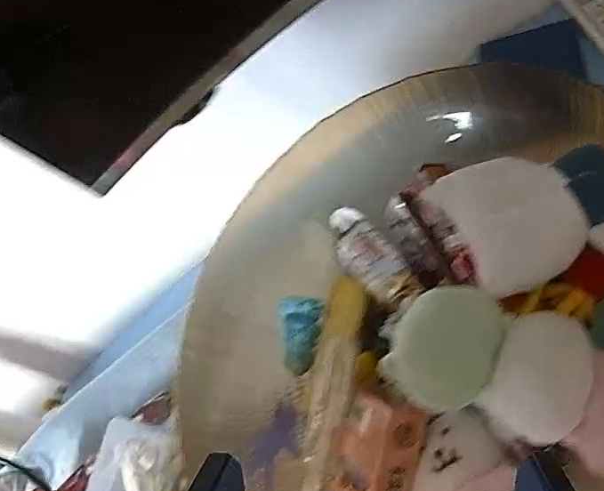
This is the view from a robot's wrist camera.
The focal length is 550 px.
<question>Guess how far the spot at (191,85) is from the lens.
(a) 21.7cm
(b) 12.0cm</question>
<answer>a</answer>
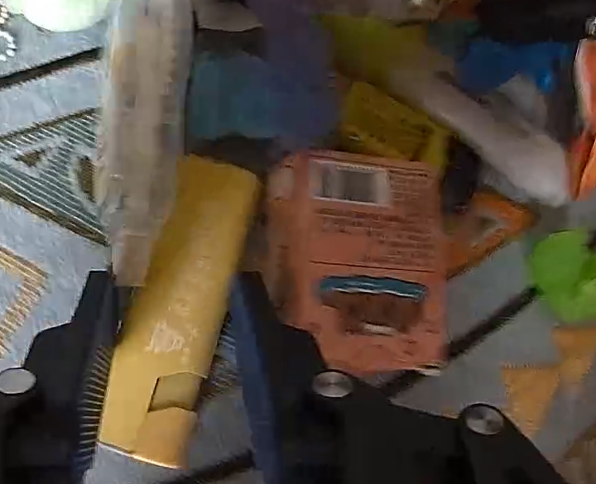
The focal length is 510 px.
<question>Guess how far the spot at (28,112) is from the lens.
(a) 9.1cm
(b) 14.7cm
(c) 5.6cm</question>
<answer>b</answer>
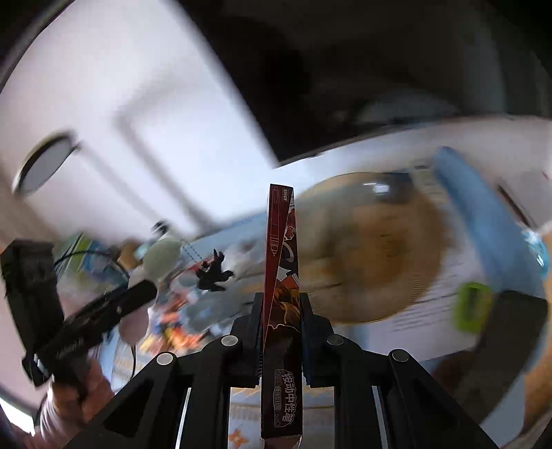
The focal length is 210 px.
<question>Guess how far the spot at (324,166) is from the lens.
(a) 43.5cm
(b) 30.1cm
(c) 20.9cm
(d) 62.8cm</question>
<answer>a</answer>
